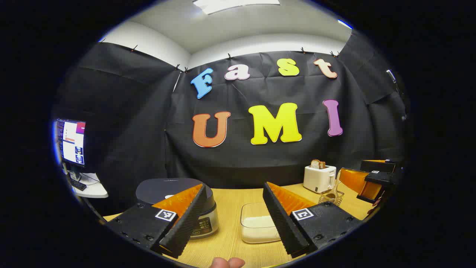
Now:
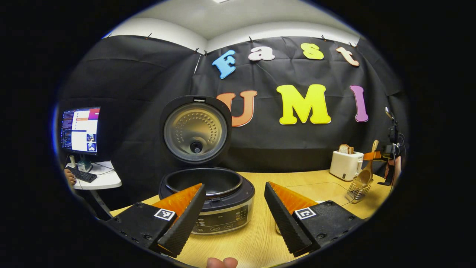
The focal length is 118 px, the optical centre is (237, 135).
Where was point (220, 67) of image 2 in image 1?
[197, 86]
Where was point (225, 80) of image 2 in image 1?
[201, 100]
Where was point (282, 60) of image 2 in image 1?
[256, 79]
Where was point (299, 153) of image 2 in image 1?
[270, 171]
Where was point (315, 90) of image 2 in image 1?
[286, 109]
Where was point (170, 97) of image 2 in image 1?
[150, 115]
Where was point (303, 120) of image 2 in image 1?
[274, 140]
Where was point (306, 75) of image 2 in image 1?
[279, 94]
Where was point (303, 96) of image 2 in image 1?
[274, 116]
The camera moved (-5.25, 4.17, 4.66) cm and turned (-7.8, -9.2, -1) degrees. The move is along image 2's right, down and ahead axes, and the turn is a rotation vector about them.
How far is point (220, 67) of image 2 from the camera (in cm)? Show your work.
Match in image 1: (197, 86)
Lens distortion: too large to triangulate
Estimated depth ≈ 90.1 cm
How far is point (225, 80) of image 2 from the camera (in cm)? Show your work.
Match in image 1: (201, 100)
Lens distortion: too large to triangulate
Estimated depth ≈ 87.2 cm
